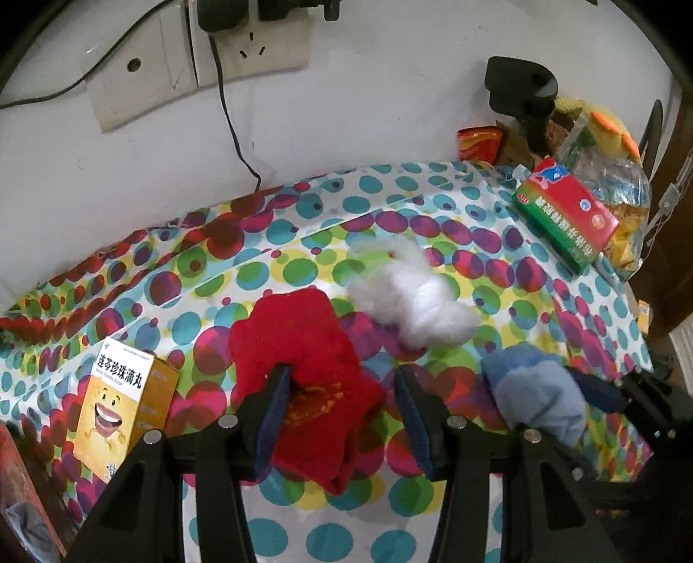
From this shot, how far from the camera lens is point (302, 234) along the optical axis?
0.200 m

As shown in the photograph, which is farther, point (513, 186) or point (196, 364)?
point (513, 186)

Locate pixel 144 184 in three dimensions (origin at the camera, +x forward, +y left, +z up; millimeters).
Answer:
(167, 170, 99)

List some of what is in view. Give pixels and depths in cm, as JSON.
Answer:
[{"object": "single red sock", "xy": [299, 381], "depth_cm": 11.1}]

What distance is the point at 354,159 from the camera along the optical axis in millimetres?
242

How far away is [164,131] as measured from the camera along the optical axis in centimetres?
14.2

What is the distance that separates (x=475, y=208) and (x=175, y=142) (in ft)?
0.910

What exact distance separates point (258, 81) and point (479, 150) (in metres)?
0.277

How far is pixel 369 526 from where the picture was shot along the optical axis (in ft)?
0.320

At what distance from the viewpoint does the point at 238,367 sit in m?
0.117

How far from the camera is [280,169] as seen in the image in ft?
0.726

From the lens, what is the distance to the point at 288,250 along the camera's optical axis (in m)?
0.191

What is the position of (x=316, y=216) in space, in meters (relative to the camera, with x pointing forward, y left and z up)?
(0.210, 0.021, 0.067)

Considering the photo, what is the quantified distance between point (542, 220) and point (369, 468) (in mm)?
257

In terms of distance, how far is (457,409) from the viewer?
13.1cm

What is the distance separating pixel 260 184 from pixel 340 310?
150 mm

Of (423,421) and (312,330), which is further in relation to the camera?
(312,330)
